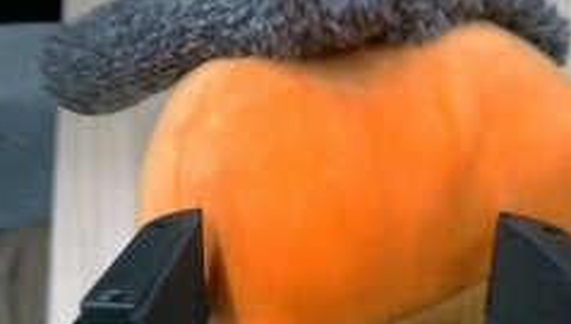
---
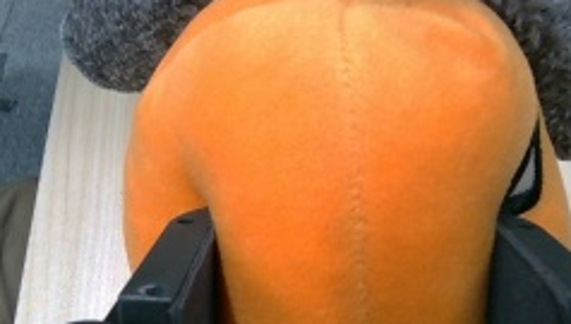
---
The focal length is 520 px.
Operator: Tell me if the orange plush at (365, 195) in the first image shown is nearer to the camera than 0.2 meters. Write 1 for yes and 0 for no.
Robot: 1
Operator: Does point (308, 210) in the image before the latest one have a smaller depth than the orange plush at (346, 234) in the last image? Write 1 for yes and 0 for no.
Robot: 0
